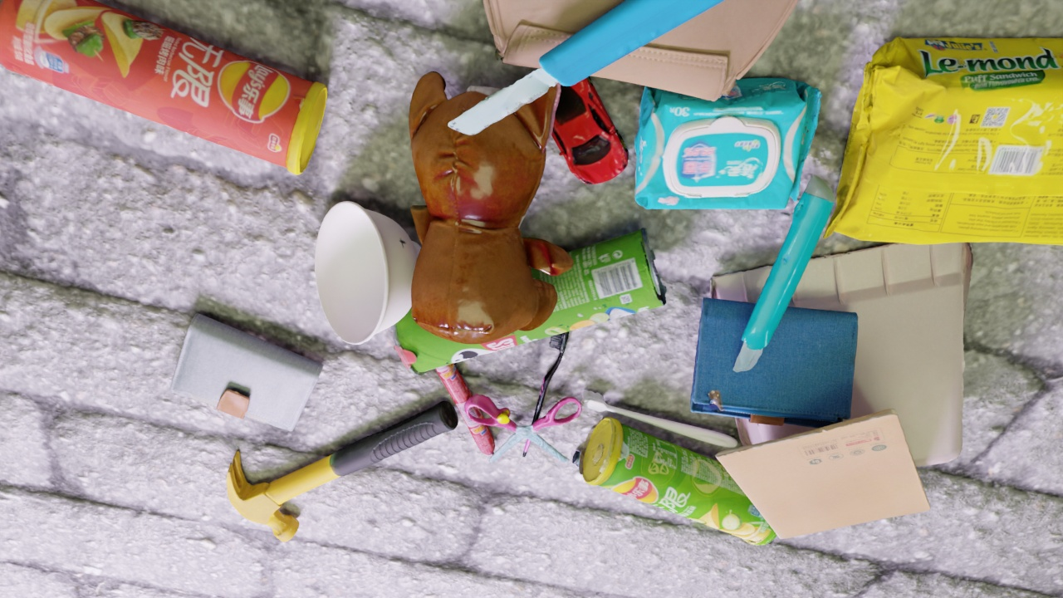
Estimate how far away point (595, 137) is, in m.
0.574
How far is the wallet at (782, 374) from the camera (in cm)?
66.5
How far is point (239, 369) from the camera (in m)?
0.740
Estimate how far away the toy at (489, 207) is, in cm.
57.6
